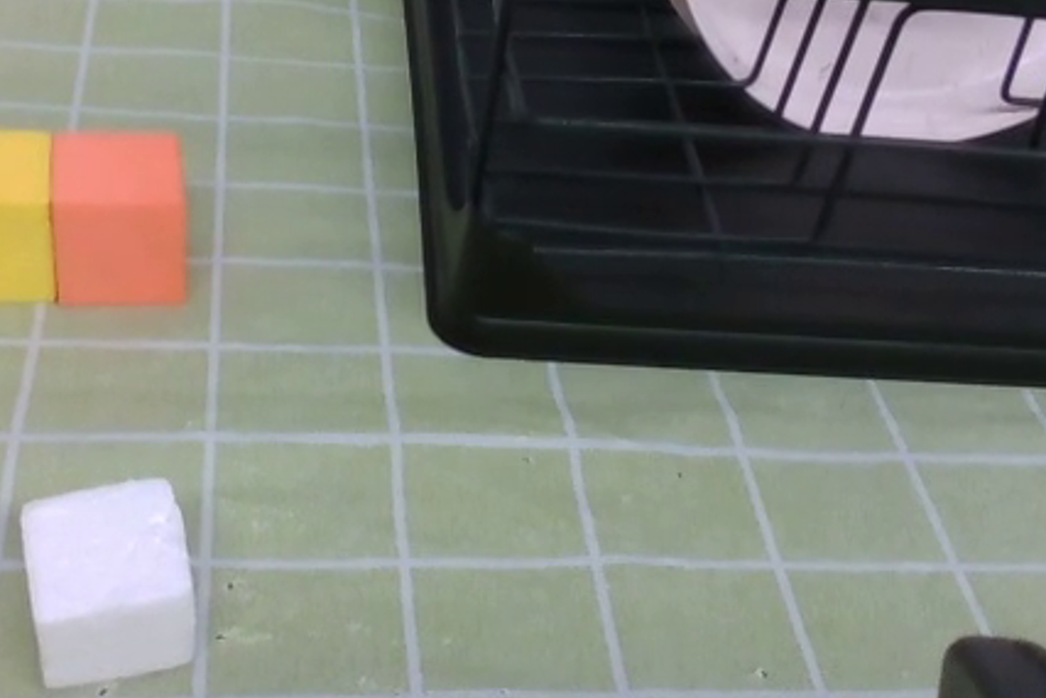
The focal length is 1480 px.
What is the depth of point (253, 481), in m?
0.382
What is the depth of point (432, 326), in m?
0.437
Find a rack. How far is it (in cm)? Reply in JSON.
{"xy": [667, 241], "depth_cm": 42.3}
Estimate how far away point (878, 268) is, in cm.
43.3
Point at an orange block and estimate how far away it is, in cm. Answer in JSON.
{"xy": [118, 184], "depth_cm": 41.4}
